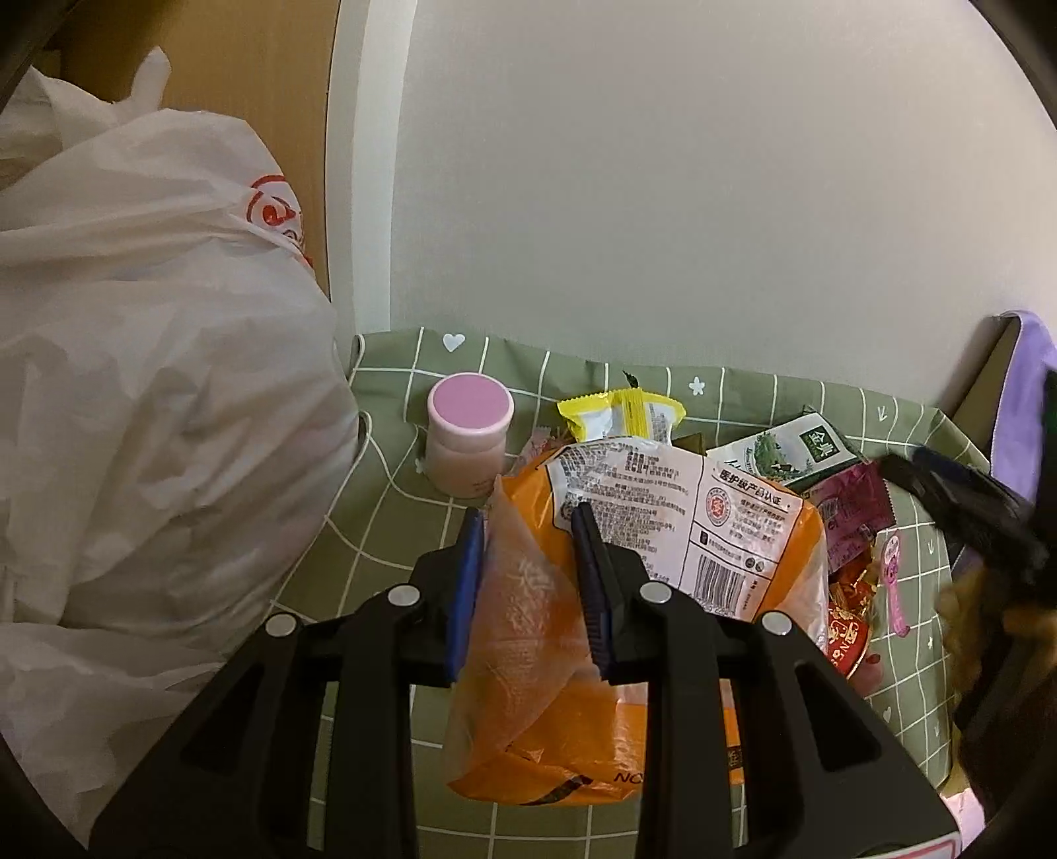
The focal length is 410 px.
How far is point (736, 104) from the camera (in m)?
0.157
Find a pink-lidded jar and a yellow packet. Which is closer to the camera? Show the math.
Pink-lidded jar: at (471, 407), depth ~ 22.8 cm
Yellow packet: at (640, 413), depth ~ 25.5 cm
Depths: 22.8 < 25.5
Closer to the camera: pink-lidded jar
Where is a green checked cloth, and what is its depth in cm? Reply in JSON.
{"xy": [387, 517], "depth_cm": 23.2}
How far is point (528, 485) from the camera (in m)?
0.117
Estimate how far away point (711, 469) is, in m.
0.133
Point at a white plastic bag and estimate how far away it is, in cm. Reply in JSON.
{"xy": [178, 415], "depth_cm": 7.9}
